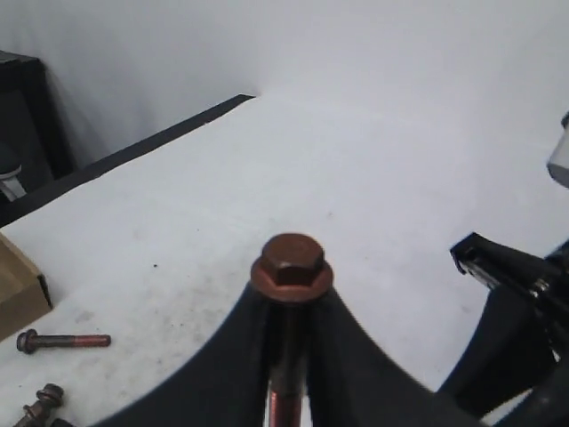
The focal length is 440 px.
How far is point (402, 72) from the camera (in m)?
0.696
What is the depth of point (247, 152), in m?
0.669
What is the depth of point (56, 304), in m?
0.417
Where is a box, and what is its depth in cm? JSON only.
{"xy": [24, 295], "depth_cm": 38.1}
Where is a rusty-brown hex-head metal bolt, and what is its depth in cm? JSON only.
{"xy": [291, 271], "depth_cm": 10.1}
